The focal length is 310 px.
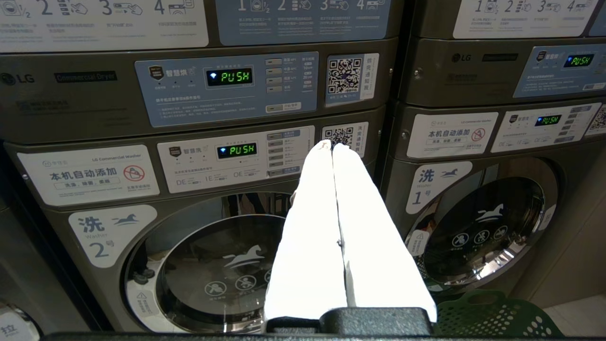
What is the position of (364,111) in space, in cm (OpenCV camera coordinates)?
(12.0, -12.3, 61.4)

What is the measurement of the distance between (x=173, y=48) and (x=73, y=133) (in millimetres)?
206

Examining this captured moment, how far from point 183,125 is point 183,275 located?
388 mm

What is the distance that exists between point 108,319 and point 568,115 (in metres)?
1.255

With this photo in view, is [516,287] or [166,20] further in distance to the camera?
[516,287]

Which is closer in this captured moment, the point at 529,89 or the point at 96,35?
the point at 96,35

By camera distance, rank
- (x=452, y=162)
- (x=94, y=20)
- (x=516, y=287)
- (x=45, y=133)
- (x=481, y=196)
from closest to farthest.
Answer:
(x=94, y=20)
(x=45, y=133)
(x=452, y=162)
(x=481, y=196)
(x=516, y=287)

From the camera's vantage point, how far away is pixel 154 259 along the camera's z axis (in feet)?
2.160

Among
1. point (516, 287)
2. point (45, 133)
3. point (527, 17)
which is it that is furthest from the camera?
point (516, 287)

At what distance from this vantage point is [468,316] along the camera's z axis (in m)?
1.006

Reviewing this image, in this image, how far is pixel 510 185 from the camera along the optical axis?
2.746 feet

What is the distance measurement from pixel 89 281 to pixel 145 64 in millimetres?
502

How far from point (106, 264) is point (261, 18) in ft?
1.849

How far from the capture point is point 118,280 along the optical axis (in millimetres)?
660

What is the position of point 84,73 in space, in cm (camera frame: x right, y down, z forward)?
(-30.7, -14.0, 42.8)

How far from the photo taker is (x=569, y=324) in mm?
1258

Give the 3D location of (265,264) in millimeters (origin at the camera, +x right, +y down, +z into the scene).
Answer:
(-98, 227, 778)

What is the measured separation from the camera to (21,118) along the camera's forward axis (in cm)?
44.3

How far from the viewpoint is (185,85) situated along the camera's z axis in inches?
18.64

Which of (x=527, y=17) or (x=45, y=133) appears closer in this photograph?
(x=45, y=133)

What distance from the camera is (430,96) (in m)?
0.619

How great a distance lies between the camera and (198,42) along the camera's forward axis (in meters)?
0.448

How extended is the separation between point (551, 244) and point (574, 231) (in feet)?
0.301
